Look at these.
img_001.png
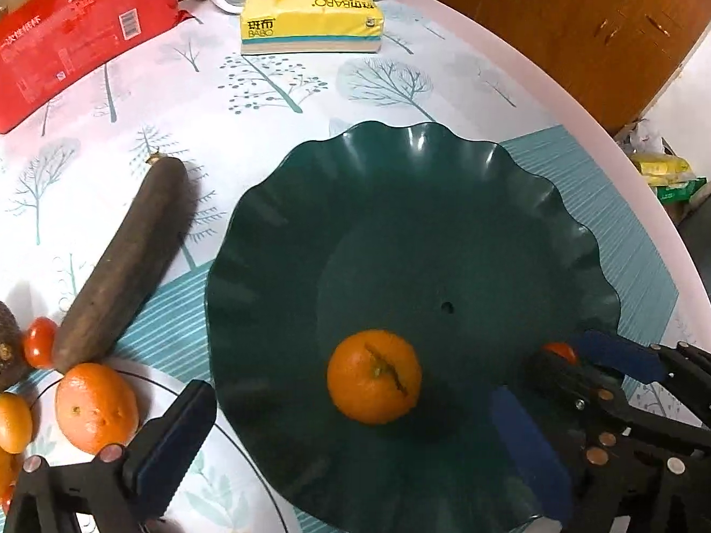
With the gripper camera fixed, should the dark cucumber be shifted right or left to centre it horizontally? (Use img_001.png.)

right

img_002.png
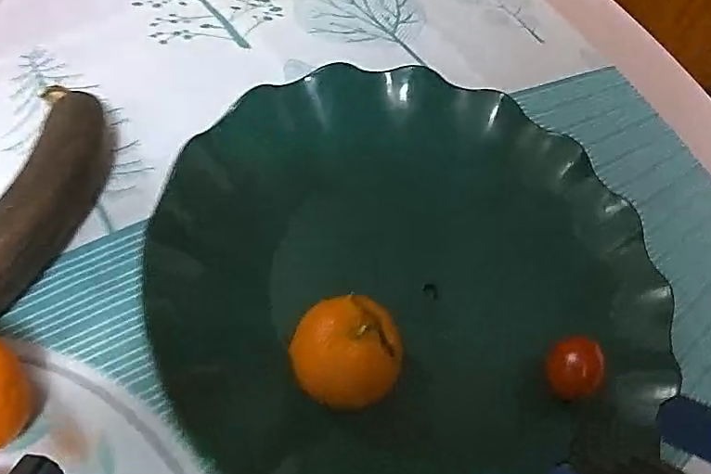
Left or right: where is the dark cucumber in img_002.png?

left

